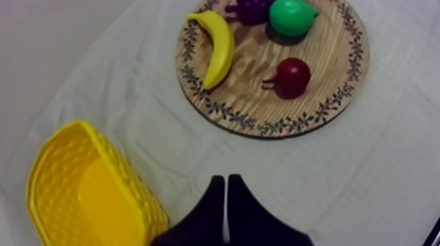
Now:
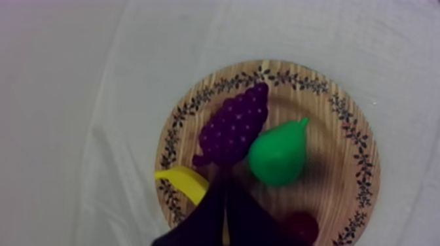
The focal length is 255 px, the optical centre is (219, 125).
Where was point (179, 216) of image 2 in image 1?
[189, 51]
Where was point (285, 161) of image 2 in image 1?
[296, 13]
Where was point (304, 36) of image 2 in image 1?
out of view
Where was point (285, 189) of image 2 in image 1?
[288, 48]
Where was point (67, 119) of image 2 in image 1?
out of view
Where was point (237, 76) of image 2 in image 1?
out of view
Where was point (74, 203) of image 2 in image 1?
[94, 43]
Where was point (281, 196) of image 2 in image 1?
[284, 53]
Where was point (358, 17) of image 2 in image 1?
out of view
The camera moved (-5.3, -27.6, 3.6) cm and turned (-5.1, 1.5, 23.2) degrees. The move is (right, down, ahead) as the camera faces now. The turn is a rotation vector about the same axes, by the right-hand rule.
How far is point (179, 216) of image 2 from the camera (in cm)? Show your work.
Match in image 1: (189, 51)
Lens distortion: too large to triangulate
Depth ~ 38.3 cm
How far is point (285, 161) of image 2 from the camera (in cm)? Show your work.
Match in image 1: (296, 13)
Lens distortion: too large to triangulate
Depth ~ 29.6 cm
